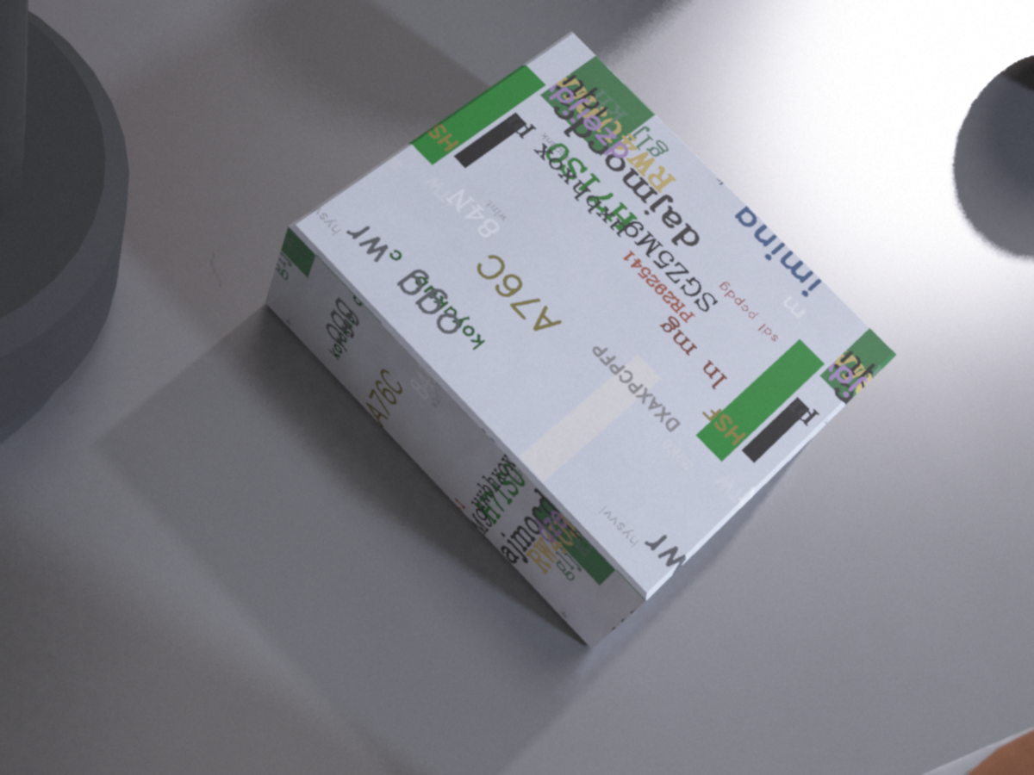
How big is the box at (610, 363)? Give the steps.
Actual span ≈ 8.7 cm
Opposite edges: (401, 148), (745, 502)
Span in pixels = √((745 − 401)² + (502 − 148)²) = 494 px
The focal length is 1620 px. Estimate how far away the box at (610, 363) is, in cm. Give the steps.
Distance from the camera = focal length × actual span / span in pixels = 1620 × 8.7 / 494 = 28.5 cm
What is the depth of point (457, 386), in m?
0.271
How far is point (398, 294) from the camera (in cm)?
27.5
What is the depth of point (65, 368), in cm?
27.4
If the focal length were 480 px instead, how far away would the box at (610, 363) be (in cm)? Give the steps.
Distance from the camera = focal length × actual span / span in pixels = 480 × 8.7 / 494 = 8.5 cm
